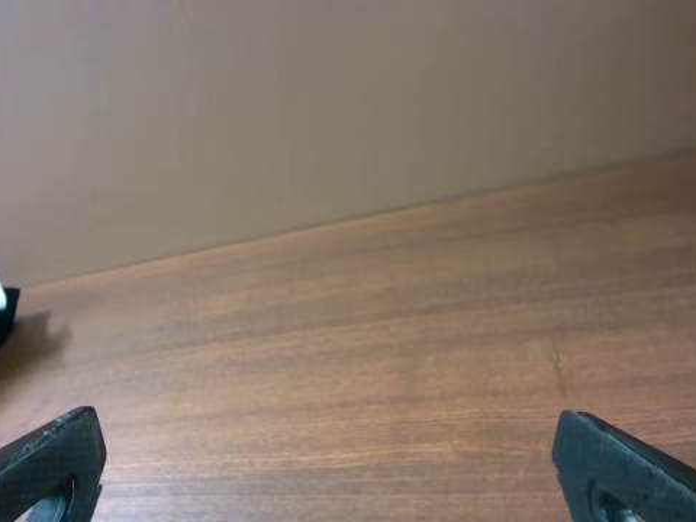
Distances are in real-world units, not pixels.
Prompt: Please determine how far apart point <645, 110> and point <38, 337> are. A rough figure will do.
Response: 78 cm

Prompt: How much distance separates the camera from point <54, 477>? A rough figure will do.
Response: 8 cm

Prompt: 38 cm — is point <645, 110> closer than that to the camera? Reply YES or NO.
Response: NO

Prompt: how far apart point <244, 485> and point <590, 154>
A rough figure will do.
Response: 52 cm

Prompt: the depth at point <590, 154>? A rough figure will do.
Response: 57 cm

